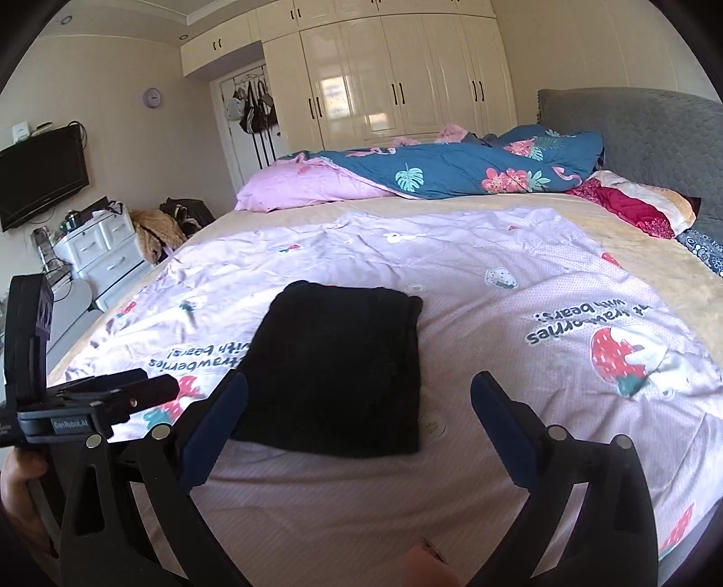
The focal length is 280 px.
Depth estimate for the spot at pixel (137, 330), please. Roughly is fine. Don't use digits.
eighteen inches

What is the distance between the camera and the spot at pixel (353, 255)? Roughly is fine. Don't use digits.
twenty-three inches

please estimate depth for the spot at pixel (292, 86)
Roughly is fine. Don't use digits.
eighty-two inches

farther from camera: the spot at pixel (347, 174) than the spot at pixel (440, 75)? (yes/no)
no

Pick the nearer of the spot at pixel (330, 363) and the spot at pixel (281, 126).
the spot at pixel (330, 363)

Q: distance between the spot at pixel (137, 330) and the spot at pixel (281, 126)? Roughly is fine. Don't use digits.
one hundred two inches

